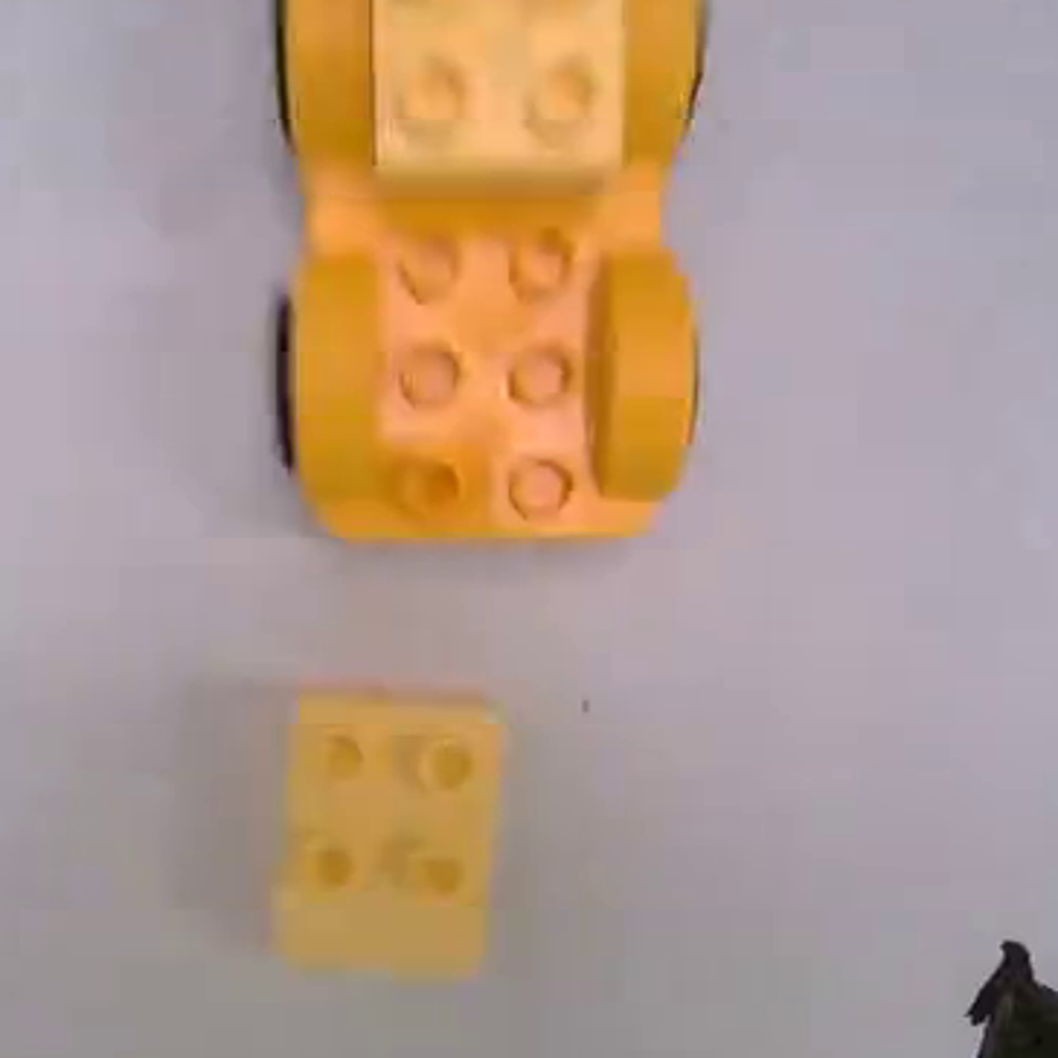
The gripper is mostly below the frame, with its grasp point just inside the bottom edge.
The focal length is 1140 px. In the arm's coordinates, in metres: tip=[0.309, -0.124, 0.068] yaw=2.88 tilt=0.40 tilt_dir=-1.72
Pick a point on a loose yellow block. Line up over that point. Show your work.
Loose yellow block: pixel (388, 844)
Where the gripper would land: (448, 830)
Error right in the image: about -0.009 m
Error up in the image: about -0.002 m
Image right, in the arm's axes = (cos(yaw), sin(yaw)) = (cos(2.88), sin(2.88)) = (-0.966, 0.259)
Image up, in the arm's axes = (-sin(yaw), cos(yaw)) = (-0.259, -0.966)
Move = error right * image right + error up * image up = -0.009 * (-0.966, 0.259) + (-0.002) * (-0.259, -0.966) = (0.009, 0.000) m
New position = tip + move = (0.309, -0.124) + (0.009, 0.000) = (0.318, -0.124) m
Length of the move = sqrt(0.009^2 + 0.000^2) = 0.009 m
Lined up before the move (within 0.02 m)? 0.009 < 0.02, so yes
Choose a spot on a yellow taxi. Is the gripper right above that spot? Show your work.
Yellow taxi: pixel (486, 402)
Where the gripper would land: (448, 830)
Error right in the image: about 0.006 m
Error up in the image: about 0.066 m
Image right, in the arm's axes = (cos(yaw), sin(yaw)) = (cos(2.88), sin(2.88)) = (-0.966, 0.259)
Image up, in the arm's axes = (-sin(yaw), cos(yaw)) = (-0.259, -0.966)
Move = error right * image right + error up * image up = 0.006 * (-0.966, 0.259) + 0.066 * (-0.259, -0.966) = (-0.023, -0.062) m
New position = tip + move = (0.309, -0.124) + (-0.023, -0.062) = (0.286, -0.186) m
Length of the move = sqrt((-0.023)^2 + (-0.062)^2) = 0.066 m
Lined up (within 0.02 m)? 0.066 >= 0.02, so no
